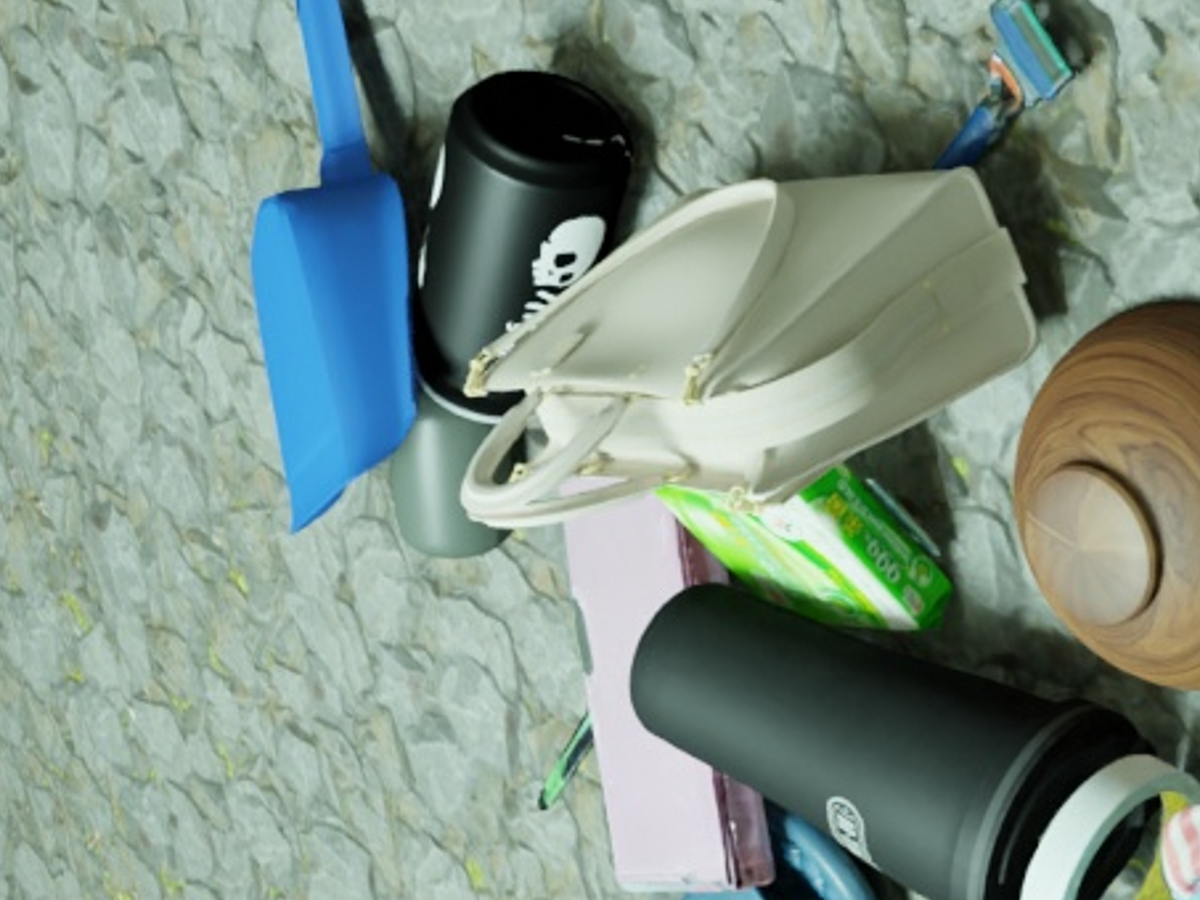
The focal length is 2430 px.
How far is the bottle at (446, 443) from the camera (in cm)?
120.2
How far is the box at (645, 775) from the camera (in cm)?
111.8
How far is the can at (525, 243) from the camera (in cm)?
108.8
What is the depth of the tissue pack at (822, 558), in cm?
101.5
